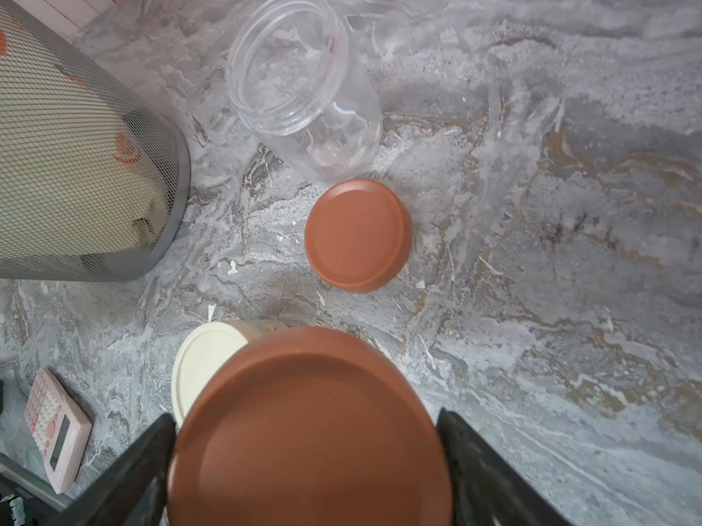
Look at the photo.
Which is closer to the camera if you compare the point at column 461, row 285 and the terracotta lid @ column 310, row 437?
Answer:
The terracotta lid @ column 310, row 437
